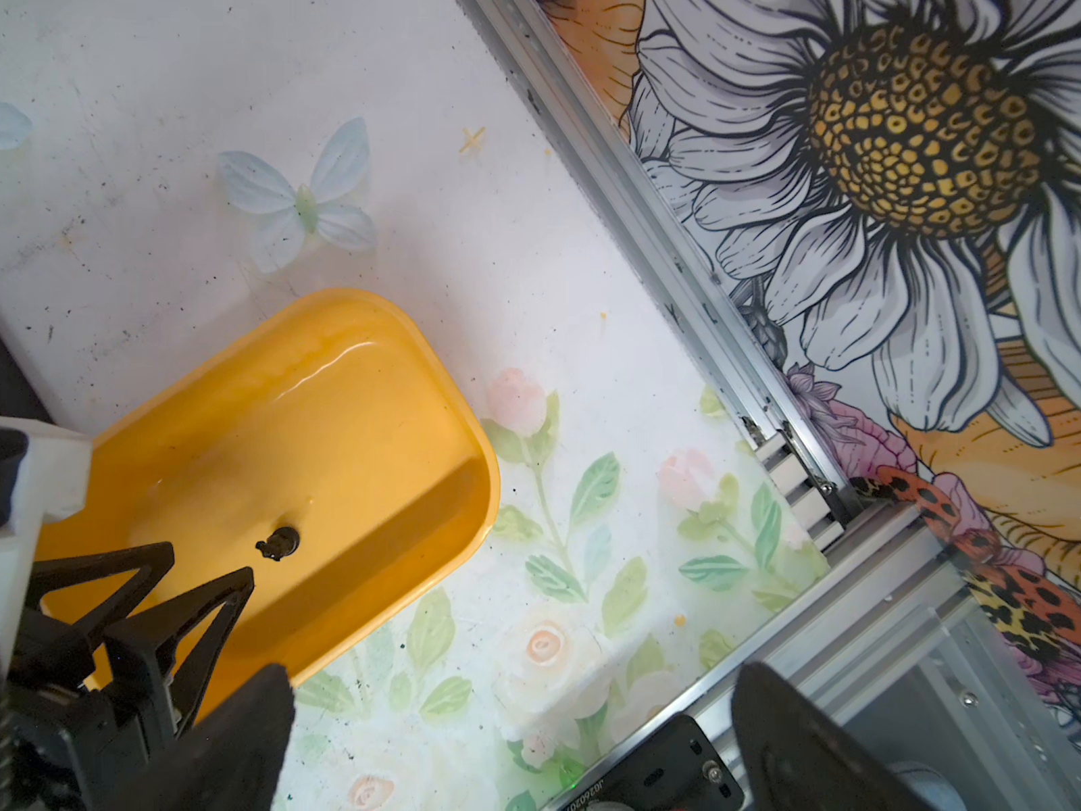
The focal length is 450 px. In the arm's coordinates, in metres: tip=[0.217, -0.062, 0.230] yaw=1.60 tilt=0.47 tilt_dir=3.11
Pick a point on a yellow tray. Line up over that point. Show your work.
Yellow tray: at (325, 434)
Going straight down, the gripper lands at: (499, 507)
Gap right in the image ≈ -0.119 m
Gap up in the image ≈ 0.048 m
Image right, in the arm's axes = (cos(yaw), sin(yaw)) = (cos(1.60), sin(1.60)) = (-0.029, 1.000)
Image up, in the arm's axes = (-sin(yaw), cos(yaw)) = (-1.000, -0.029)
Move = gap right × image right + gap up × image up = -0.119 × (-0.029, 1.000) + 0.048 × (-1.000, -0.029) = (-0.045, -0.120) m
New position = tip + move = (0.217, -0.062) + (-0.045, -0.120) = (0.172, -0.182) m
Distance to move = √((-0.045)² + (-0.120)²) = 0.128 m
Lined up before moving (within 0.02 m)? 0.128 ≥ 0.02, so no
